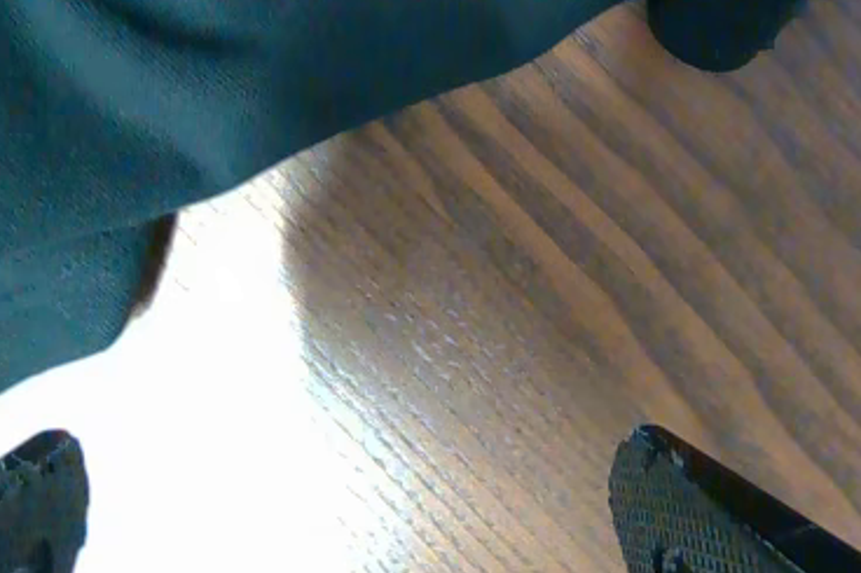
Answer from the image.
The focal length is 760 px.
Is the separation between the dark garment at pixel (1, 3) and the tool tip below 5 cm?
No.

